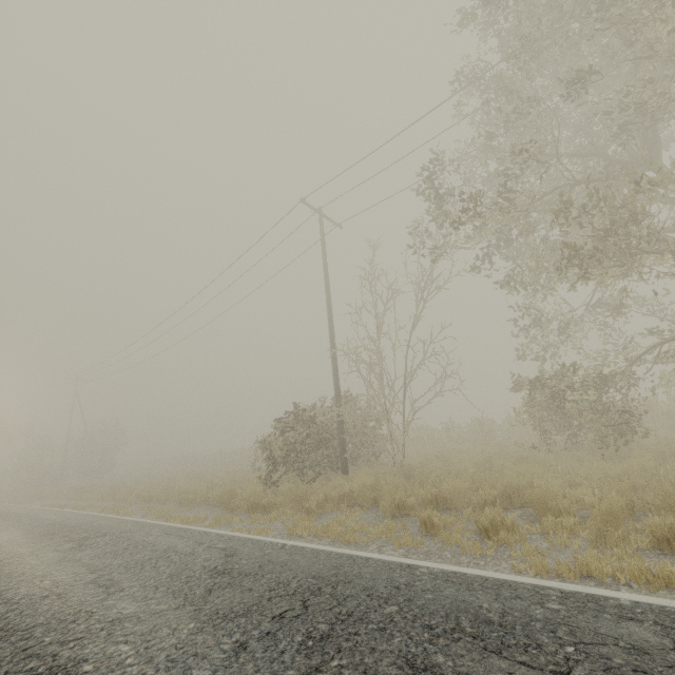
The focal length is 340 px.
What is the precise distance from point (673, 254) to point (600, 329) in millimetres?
5112

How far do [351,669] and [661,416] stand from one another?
58.3ft

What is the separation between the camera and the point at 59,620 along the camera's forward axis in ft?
12.1

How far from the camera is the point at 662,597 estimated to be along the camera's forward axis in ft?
9.98

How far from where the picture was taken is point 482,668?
7.27ft

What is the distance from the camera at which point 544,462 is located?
31.7 ft

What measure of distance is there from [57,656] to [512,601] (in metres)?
4.05

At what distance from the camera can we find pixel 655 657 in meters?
2.14

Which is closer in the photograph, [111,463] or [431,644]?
[431,644]

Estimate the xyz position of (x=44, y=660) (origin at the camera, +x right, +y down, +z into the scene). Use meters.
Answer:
(-2.54, 2.81, 2.93)

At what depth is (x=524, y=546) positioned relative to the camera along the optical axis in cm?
439

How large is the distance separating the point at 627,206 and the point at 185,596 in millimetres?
10094

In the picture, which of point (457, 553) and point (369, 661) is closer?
point (369, 661)

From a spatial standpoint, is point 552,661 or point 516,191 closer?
point 552,661

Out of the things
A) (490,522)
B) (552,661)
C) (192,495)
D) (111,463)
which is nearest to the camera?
(552,661)

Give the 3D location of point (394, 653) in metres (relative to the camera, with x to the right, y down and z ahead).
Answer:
(0.42, 2.31, 2.46)

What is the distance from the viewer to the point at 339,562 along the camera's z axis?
4.49 meters

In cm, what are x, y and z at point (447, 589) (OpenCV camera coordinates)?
(111, 253, 339)

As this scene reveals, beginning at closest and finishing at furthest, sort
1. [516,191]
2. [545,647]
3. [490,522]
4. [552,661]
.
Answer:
[552,661] < [545,647] < [490,522] < [516,191]

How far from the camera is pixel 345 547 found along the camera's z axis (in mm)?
5445

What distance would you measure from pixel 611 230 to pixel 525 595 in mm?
7035

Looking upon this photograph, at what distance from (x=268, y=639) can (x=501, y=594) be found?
7.06 ft
